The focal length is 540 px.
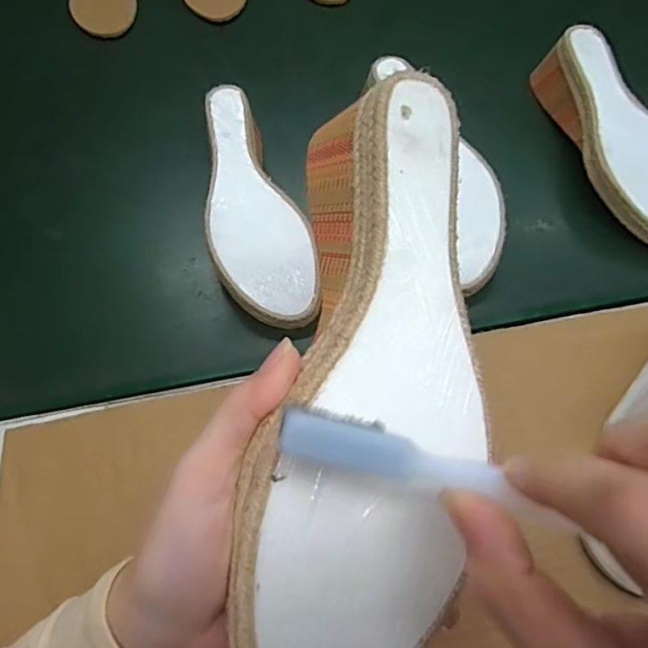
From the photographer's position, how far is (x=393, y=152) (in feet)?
0.700

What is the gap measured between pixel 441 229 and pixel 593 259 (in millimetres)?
331

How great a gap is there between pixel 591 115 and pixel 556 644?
484mm

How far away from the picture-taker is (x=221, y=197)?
46.3 centimetres

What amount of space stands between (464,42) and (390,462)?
0.596m

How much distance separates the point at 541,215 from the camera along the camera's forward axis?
52.4 centimetres

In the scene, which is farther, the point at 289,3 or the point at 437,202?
the point at 289,3

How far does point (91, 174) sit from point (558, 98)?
469 mm

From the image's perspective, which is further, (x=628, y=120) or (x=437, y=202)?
(x=628, y=120)

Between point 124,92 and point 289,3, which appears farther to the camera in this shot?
point 289,3

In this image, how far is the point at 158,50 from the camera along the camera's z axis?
61.3cm

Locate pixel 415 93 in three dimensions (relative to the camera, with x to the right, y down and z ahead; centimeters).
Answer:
(3.7, -9.5, 22.2)

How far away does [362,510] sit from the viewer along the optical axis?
7.11 inches

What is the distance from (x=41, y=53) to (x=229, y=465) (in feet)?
2.015

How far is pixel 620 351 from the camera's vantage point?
0.412 m

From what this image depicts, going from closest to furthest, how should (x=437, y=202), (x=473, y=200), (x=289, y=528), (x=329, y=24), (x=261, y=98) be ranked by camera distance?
(x=289, y=528) → (x=437, y=202) → (x=473, y=200) → (x=261, y=98) → (x=329, y=24)

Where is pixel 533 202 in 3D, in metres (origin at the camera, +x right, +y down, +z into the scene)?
(0.202, -0.119, 0.531)

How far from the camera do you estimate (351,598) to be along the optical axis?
181 mm

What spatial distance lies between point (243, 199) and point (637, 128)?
13.84 inches

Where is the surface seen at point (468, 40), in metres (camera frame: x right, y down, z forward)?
(0.162, -0.322, 0.614)

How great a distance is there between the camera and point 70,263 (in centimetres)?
53.9

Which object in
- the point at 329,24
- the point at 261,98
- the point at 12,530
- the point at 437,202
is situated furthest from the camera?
the point at 329,24

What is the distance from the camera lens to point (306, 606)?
0.176 meters
